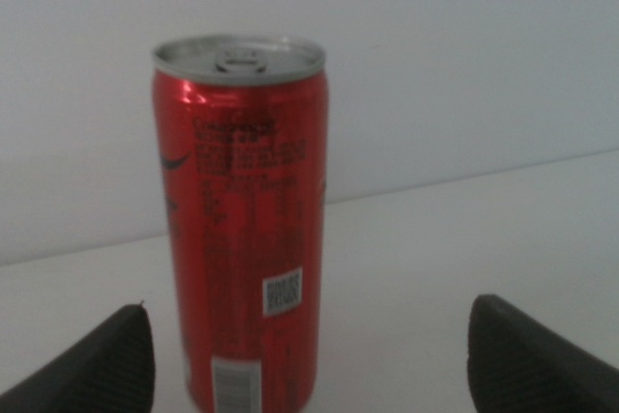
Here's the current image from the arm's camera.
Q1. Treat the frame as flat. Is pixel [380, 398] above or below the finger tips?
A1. below

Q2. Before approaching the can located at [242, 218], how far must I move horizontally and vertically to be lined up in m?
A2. 0.020 metres to the left / 0.007 metres up

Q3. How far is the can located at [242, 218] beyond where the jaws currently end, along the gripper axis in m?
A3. approx. 0.051 metres

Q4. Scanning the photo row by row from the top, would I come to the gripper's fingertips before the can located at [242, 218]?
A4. no

